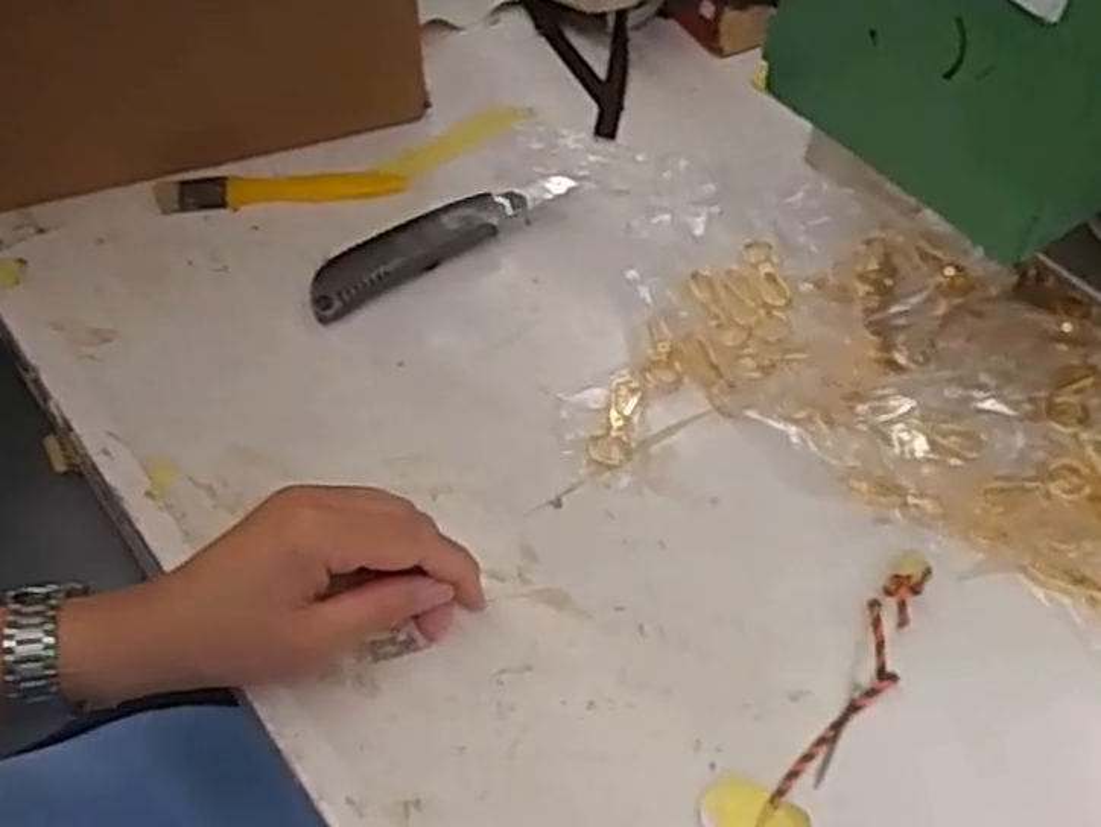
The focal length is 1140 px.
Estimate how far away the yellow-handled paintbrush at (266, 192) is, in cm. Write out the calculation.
Opposite edges: (154, 197), (407, 180)
Physical span across the view ~ 16.0 cm
Apparent span = sqrt((407 - 154)**2 + (197 - 180)**2) = 254 px
Distance from the camera = focal length * physical span / apparent span = 1140 * 16.0 / 254 = 71.8 cm
